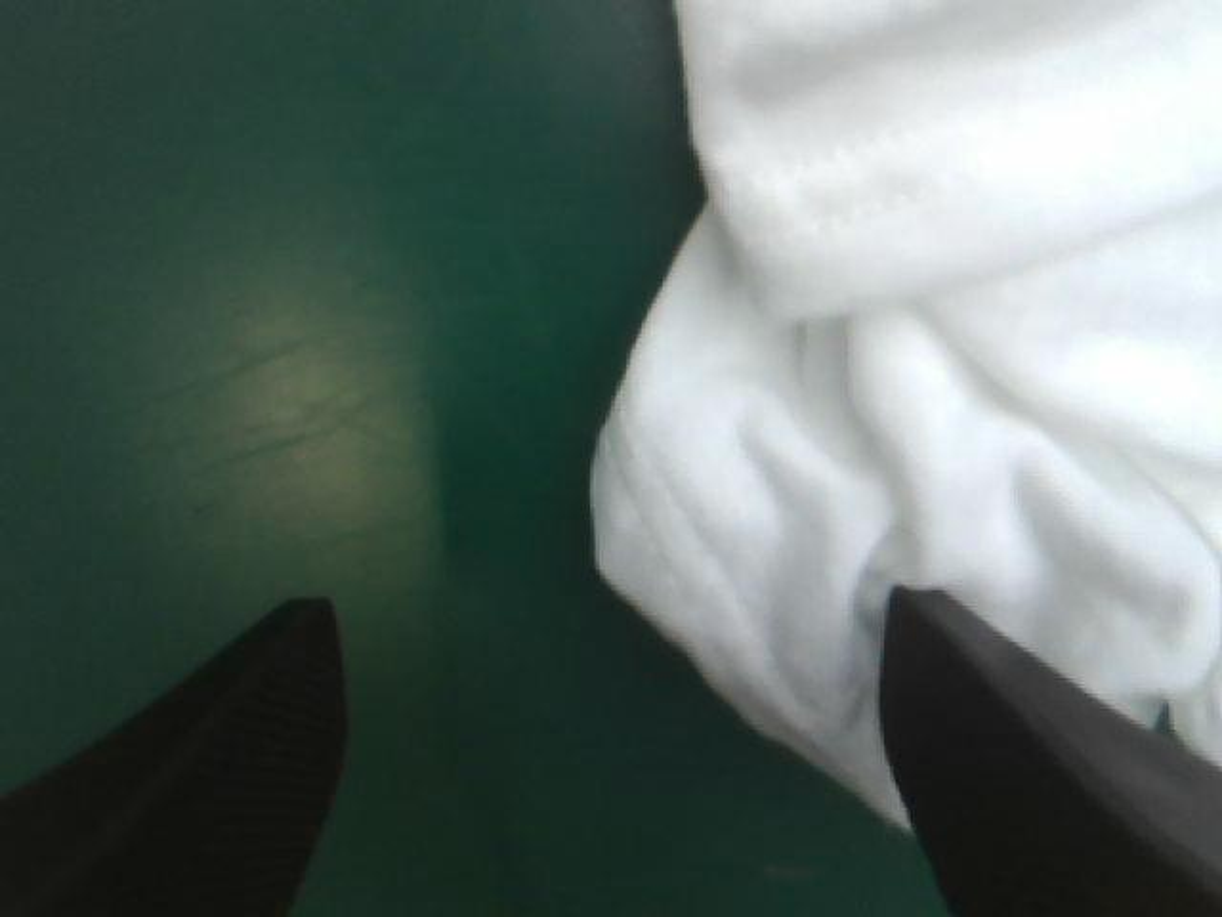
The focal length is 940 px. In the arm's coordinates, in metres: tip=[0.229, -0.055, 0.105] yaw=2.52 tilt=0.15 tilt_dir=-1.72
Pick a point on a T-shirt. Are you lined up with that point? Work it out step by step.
T-shirt: at (917, 383)
Where the gripper would land: (623, 590)
Gap right in the image ~ 0.037 m
Gap up in the image ~ 0.034 m
Image right, in the arm's axes = (cos(yaw), sin(yaw)) = (cos(2.52), sin(2.52)) = (-0.813, 0.582)
Image up, in the arm's axes = (-sin(yaw), cos(yaw)) = (-0.582, -0.813)
Move = gap right * image right + gap up * image up = 0.037 * (-0.813, 0.582) + 0.034 * (-0.582, -0.813) = (-0.050, -0.006) m
Goal = tip + move = (0.229, -0.055) + (-0.050, -0.006) = (0.179, -0.061) m
Length of the move = sqrt((-0.050)**2 + (-0.006)**2) = 0.050 m
Lined up (within 0.02 m)? 0.050 >= 0.02, so no
